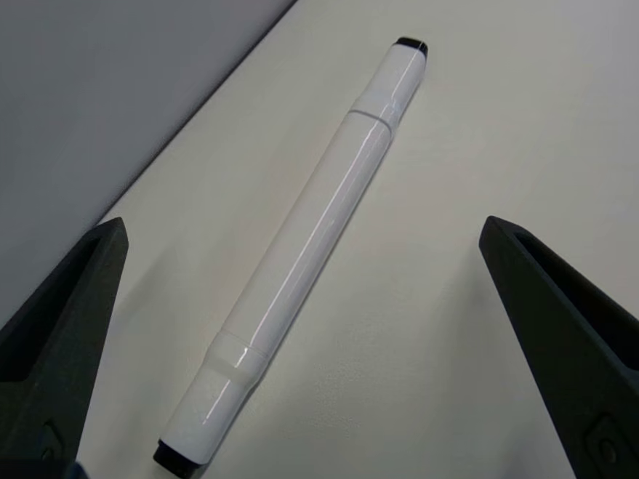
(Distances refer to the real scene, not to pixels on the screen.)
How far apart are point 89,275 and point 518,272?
0.092 m

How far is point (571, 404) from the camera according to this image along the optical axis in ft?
0.290

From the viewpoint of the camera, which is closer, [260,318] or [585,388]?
[585,388]

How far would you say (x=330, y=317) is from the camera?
14.6cm

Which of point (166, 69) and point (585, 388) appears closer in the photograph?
point (585, 388)

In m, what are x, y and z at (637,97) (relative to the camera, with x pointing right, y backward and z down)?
(0.110, -0.176, -0.050)

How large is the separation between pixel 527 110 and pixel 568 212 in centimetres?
4.1

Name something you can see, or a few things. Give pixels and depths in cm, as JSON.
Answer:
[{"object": "black marker", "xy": [304, 255], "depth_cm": 14.0}]

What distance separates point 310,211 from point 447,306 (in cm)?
5.1

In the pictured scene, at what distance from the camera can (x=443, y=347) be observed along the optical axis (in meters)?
0.142

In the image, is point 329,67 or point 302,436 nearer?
point 302,436

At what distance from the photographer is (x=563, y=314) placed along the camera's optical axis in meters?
0.090

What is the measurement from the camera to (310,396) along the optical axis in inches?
5.38

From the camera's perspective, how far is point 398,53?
0.546ft

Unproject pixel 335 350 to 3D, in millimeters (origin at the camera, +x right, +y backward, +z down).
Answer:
(4, -142, 34)

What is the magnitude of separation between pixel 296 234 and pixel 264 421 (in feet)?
0.183

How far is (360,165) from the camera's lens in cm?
15.2

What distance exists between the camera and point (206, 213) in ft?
0.523
